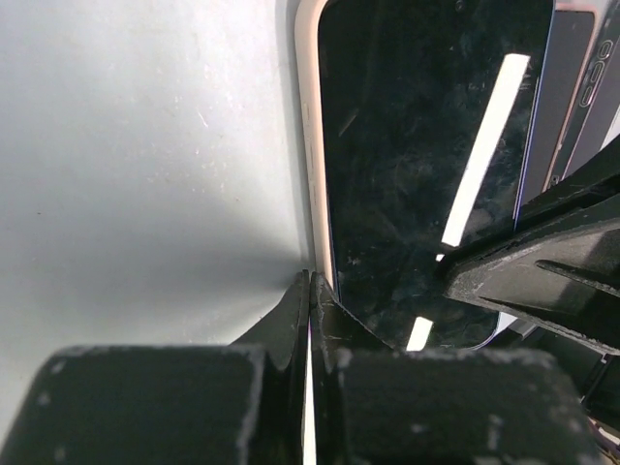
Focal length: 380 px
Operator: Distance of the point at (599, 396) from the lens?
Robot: 16.4 in
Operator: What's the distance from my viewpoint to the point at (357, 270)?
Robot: 5.8 in
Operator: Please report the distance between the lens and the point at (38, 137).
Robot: 3.1 in
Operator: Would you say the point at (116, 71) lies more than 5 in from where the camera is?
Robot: no
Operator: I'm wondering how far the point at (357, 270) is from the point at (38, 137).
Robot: 4.2 in
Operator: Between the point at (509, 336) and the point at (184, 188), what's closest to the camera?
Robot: the point at (184, 188)
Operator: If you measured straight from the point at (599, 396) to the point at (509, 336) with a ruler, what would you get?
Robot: 4.6 in
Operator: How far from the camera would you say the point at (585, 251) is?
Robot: 5.7 in
